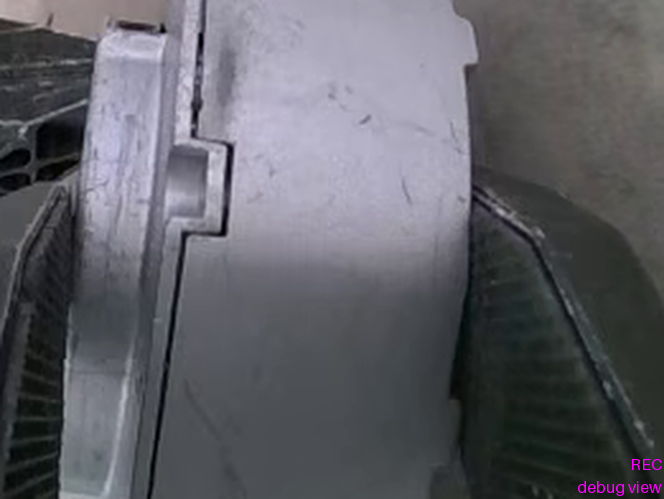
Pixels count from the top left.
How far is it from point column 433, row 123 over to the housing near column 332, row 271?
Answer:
1.6 cm.
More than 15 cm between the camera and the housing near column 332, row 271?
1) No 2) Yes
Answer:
1)
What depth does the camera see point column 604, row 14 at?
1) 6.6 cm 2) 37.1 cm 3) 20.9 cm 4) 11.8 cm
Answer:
4)
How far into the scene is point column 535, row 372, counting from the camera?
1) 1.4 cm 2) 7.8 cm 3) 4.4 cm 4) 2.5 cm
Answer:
2)
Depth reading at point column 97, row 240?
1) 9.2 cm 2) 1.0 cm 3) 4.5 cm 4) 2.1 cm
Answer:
1)
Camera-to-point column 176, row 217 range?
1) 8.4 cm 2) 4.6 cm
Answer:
1)
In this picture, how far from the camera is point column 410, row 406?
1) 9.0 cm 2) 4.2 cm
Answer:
1)
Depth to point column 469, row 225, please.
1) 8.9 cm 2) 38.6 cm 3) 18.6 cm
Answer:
1)
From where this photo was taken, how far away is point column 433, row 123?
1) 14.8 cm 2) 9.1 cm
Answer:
2)
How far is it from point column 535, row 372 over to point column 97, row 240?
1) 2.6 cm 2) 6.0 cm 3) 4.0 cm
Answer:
3)
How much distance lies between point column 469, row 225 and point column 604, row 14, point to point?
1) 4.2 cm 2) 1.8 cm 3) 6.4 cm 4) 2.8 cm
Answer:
1)
